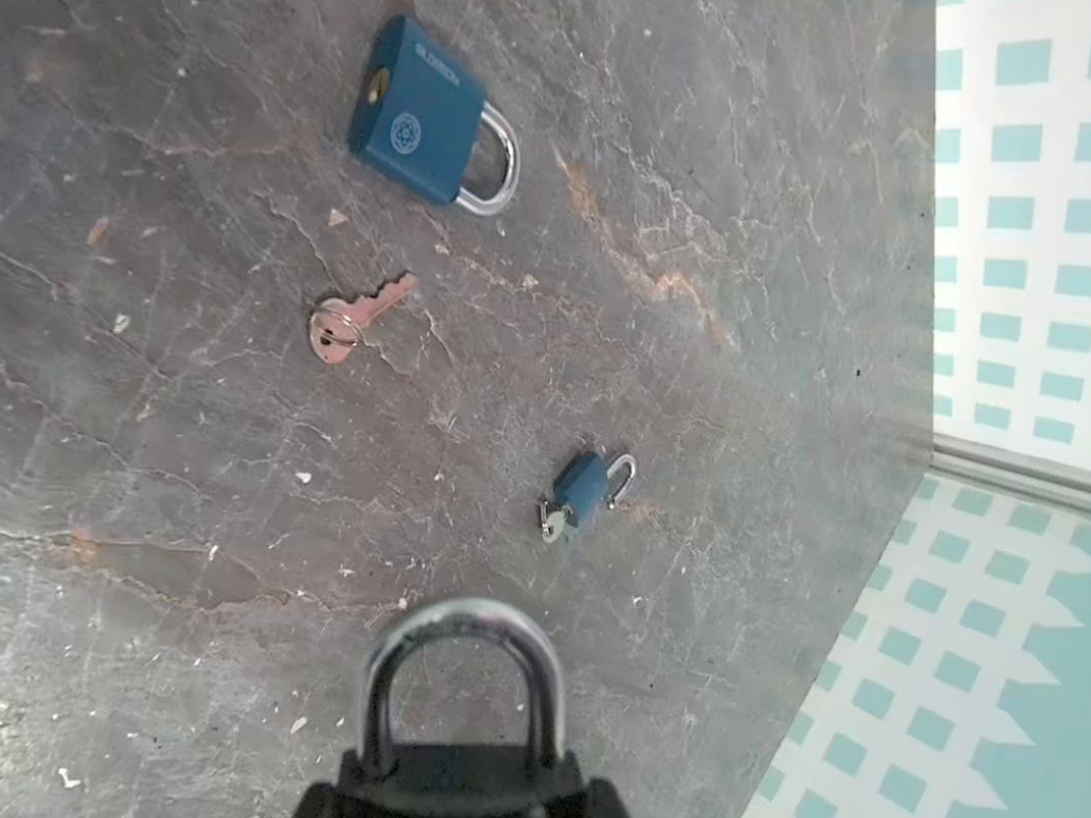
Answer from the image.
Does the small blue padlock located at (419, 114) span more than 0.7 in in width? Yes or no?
Yes
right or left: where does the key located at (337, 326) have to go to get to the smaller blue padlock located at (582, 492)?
Right
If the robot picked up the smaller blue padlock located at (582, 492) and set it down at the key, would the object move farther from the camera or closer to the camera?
Closer
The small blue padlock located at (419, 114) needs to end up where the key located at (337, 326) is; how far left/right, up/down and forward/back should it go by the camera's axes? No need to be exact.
1 in to the left, 2 in down, 1 in forward
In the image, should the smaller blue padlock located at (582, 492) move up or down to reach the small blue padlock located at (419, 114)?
Up
